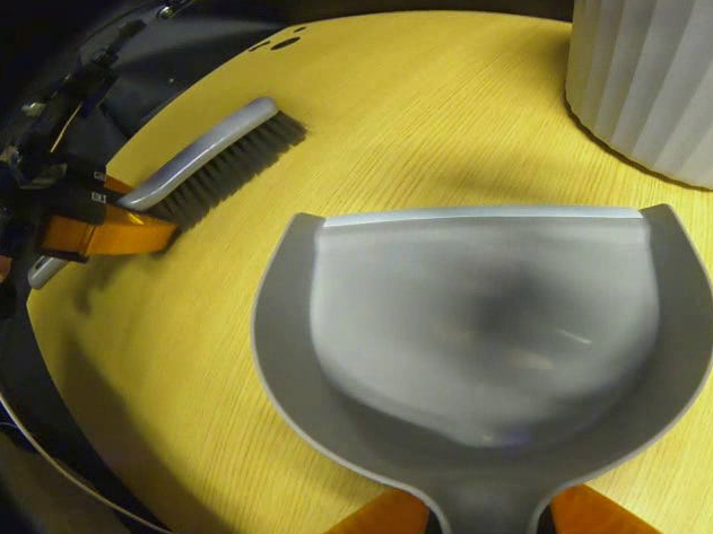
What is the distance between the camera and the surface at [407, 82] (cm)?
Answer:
~28.8 cm
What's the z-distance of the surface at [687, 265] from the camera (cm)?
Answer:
~11.0 cm
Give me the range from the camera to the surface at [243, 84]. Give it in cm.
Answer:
~41.5 cm
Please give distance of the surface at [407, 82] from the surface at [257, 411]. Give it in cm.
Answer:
~30.7 cm
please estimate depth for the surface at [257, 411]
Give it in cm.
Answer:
~18.2 cm
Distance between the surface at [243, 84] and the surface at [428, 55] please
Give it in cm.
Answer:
~25.0 cm
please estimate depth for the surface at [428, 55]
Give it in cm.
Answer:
~31.2 cm
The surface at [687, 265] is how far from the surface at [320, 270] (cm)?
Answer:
~18.4 cm
